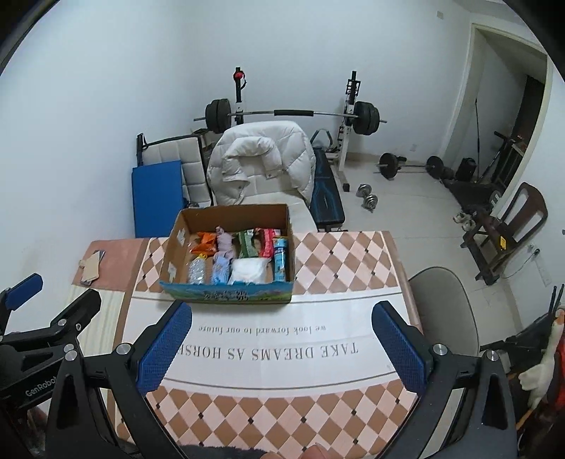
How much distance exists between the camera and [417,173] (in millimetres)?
2217

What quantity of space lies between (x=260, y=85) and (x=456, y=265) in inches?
91.63

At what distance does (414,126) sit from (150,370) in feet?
8.84

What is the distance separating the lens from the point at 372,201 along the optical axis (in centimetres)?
173.0

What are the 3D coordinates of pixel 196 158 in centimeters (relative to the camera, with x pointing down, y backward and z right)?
(-45.8, -106.2, -47.5)

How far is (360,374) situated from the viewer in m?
0.42

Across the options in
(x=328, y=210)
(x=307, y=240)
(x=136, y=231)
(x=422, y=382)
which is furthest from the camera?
(x=328, y=210)

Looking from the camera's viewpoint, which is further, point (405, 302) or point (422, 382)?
point (405, 302)

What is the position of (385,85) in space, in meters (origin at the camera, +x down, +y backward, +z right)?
(-1.519, -1.509, 0.990)

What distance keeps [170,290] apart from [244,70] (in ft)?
6.10

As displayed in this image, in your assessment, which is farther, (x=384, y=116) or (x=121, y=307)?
(x=384, y=116)

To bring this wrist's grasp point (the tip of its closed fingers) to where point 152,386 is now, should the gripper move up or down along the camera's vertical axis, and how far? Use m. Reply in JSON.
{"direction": "down", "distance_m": 0.022}

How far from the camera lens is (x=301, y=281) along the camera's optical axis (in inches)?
23.32

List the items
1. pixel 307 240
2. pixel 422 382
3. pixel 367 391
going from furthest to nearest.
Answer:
1. pixel 307 240
2. pixel 367 391
3. pixel 422 382

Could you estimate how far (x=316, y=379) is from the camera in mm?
423

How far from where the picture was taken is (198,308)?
1.741 ft

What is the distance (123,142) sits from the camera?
0.80 meters

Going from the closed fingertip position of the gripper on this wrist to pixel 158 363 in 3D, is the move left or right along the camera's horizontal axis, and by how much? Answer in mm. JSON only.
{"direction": "left", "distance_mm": 54}

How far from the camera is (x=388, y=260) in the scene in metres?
0.63

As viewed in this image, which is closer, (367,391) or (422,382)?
(422,382)

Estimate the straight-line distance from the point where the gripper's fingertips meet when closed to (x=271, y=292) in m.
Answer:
0.38

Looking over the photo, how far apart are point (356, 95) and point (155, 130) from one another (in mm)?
1605

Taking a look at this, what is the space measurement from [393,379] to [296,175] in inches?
41.11

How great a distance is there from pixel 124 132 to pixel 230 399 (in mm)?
1227

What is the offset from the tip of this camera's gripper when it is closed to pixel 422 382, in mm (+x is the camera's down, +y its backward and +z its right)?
(16, 74, 51)

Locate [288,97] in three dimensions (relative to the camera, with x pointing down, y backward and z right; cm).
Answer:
(-131.2, -165.6, 5.1)

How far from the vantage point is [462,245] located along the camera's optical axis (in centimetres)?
151.9
